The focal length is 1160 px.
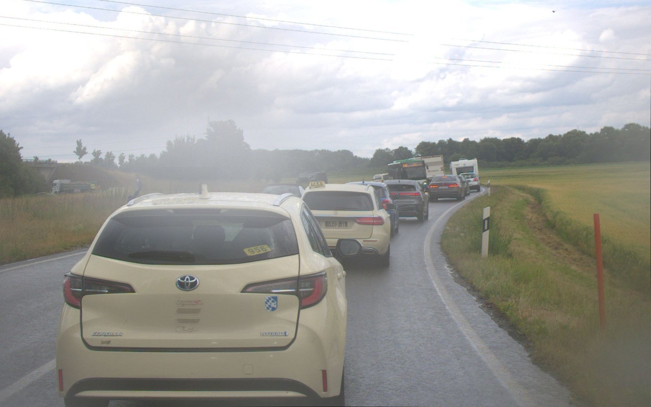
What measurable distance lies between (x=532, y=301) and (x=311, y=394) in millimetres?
7934

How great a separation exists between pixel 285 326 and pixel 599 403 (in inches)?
105

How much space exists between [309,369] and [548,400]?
251 cm

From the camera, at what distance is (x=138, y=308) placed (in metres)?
6.31

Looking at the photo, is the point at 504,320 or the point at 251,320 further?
the point at 504,320

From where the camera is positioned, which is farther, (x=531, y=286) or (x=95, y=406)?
(x=531, y=286)

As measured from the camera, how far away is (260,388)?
627 cm

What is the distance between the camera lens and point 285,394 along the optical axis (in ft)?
20.9

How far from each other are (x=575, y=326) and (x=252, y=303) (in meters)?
5.90

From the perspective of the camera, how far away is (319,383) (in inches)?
252

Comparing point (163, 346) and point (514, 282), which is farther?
point (514, 282)

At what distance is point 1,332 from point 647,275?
16.8 m

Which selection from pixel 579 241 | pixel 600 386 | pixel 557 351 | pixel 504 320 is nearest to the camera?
pixel 600 386

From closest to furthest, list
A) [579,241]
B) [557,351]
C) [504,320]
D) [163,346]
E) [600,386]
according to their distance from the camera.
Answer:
[163,346]
[600,386]
[557,351]
[504,320]
[579,241]

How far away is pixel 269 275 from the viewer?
21.1ft

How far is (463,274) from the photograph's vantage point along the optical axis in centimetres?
1909

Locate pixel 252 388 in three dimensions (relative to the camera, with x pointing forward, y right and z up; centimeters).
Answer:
(626, -38, -101)

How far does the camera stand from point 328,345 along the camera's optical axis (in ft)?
21.0

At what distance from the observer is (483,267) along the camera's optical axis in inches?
734

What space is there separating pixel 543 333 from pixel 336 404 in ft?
17.2

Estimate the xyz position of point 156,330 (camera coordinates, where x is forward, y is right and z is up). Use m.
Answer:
(6.28, -0.90, -0.70)

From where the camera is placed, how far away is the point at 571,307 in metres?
14.0

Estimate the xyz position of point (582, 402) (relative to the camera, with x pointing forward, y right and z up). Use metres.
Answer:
(8.01, 1.79, -1.39)
